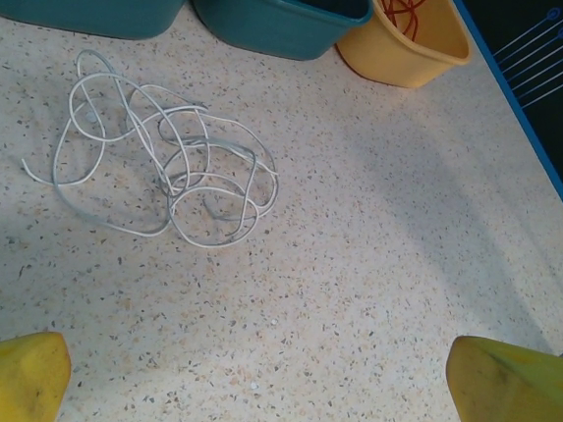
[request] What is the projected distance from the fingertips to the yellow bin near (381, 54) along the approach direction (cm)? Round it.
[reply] 34 cm
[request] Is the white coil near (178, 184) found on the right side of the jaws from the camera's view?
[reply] no
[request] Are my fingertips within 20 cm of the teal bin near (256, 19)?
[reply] no
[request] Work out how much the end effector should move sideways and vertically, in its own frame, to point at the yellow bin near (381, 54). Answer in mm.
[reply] right 121 mm and up 44 mm
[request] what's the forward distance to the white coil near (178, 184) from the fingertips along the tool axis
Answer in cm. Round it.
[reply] 17 cm
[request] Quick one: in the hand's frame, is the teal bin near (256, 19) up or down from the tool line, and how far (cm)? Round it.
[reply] up 7 cm
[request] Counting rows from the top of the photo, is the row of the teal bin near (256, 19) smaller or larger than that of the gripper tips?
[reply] smaller
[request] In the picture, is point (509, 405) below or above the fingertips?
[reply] below
